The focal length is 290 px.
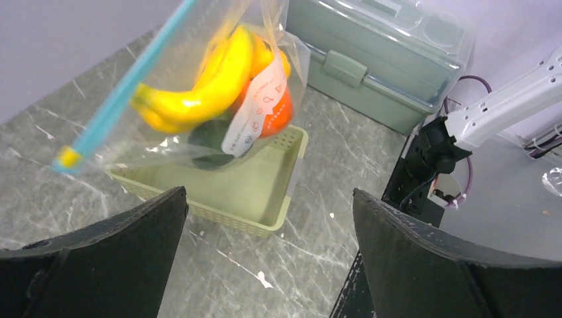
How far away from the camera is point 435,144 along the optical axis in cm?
50.6

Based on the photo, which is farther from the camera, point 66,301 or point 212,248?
point 212,248

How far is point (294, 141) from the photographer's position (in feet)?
1.874

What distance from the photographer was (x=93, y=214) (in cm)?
48.8

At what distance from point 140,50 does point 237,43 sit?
562 mm

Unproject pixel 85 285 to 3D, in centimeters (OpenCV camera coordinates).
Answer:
(-5.0, 3.2, 7.3)

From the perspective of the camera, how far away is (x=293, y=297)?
471 mm

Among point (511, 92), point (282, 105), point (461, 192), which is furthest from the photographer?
point (461, 192)

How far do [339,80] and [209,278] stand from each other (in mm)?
490

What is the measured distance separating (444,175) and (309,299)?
0.412 meters

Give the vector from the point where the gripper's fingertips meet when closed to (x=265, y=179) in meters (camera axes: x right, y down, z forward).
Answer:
(-0.024, 0.019, 0.424)

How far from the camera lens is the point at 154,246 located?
0.112 meters

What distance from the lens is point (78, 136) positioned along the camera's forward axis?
560 mm

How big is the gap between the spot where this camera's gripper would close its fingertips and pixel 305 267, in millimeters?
391

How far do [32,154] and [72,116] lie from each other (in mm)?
102

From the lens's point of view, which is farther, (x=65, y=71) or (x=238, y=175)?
(x=65, y=71)

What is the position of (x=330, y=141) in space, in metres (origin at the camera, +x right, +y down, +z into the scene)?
(0.113, -0.044, 0.649)

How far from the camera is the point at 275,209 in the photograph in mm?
541

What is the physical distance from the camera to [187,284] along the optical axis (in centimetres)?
45.6

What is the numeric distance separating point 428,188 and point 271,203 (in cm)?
33.9

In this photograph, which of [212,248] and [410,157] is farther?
[410,157]

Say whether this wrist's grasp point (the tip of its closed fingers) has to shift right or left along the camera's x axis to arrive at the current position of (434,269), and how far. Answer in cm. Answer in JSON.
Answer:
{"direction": "right", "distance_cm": 4.5}

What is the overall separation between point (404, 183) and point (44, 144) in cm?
71.9

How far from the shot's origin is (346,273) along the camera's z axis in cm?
50.3

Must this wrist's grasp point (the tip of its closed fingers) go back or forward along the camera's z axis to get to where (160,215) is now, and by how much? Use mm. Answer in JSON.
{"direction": "back", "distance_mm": 32}

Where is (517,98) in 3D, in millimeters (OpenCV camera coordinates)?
(345, -91, 411)

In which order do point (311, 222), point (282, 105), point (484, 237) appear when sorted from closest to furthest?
point (282, 105) < point (311, 222) < point (484, 237)
